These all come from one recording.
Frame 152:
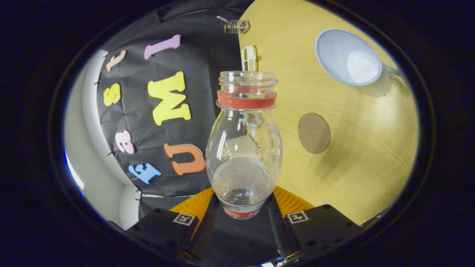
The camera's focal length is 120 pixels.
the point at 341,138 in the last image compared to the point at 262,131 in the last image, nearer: the point at 262,131 in the last image
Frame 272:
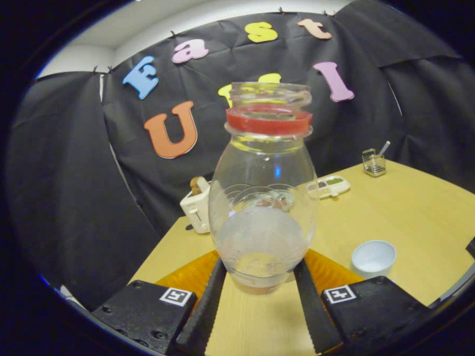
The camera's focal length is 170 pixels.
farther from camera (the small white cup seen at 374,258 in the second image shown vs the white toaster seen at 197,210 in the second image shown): the white toaster
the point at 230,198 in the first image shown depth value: 93 mm
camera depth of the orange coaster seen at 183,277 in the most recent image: 95 mm
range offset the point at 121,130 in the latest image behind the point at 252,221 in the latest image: 760 mm
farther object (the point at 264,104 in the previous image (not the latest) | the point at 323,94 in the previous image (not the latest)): the point at 323,94 in the previous image (not the latest)
